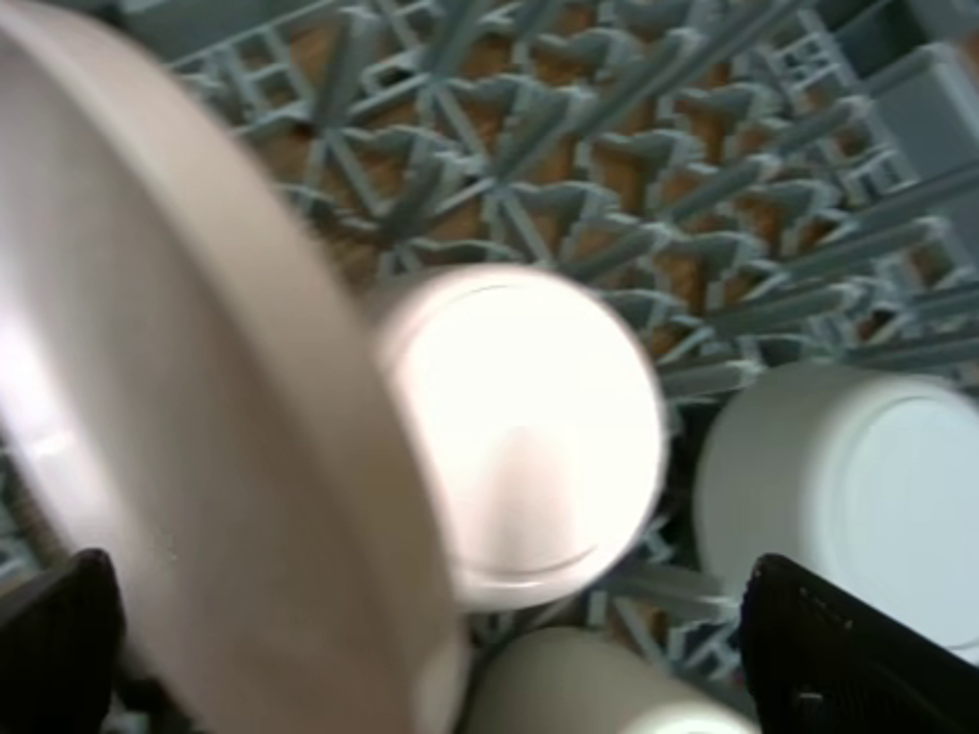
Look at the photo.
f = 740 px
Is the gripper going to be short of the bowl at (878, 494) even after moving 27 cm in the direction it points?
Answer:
Nope.
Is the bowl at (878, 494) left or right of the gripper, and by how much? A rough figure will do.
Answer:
Right: 15 cm.
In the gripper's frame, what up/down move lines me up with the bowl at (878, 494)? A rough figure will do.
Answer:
Down: 8 cm.
